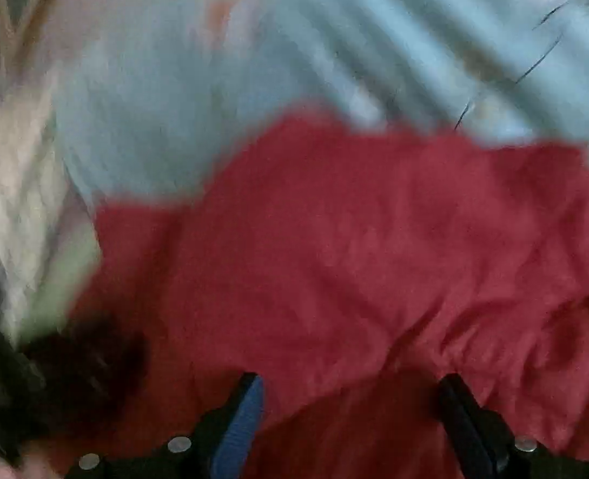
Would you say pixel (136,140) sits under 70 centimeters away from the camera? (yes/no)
yes
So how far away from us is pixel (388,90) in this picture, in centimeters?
approximately 26.2 centimeters
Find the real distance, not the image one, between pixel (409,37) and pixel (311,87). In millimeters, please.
approximately 101 millimeters
